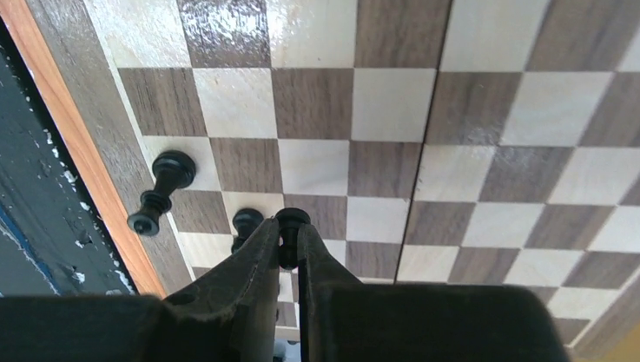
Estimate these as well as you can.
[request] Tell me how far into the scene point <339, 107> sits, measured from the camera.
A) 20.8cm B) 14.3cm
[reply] B)
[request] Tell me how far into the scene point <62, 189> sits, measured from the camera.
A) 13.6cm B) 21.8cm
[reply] B)
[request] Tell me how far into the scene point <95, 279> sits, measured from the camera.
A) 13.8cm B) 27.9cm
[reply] B)
